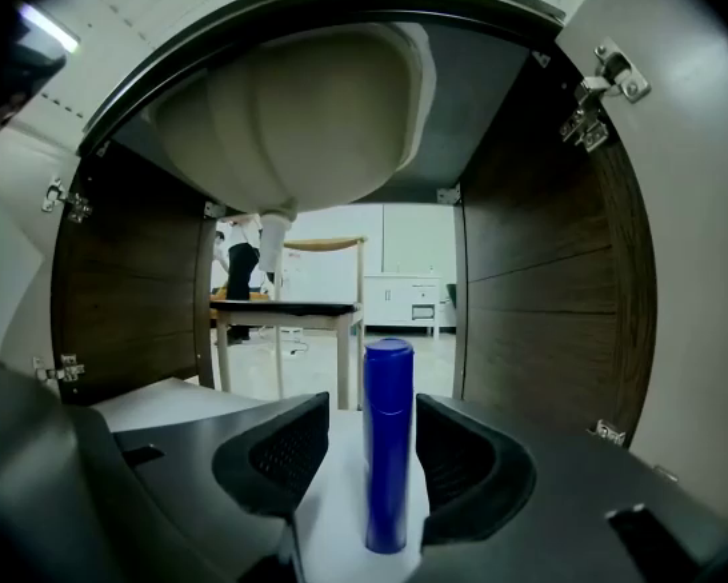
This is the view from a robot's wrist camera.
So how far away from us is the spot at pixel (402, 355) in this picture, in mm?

84 millimetres

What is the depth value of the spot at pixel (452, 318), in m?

2.665 metres

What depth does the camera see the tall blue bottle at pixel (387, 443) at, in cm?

8.0 centimetres

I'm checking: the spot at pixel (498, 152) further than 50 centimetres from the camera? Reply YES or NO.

NO

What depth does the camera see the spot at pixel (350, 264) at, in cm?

304.3 centimetres

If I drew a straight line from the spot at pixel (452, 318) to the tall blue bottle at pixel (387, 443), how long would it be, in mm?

2884 millimetres

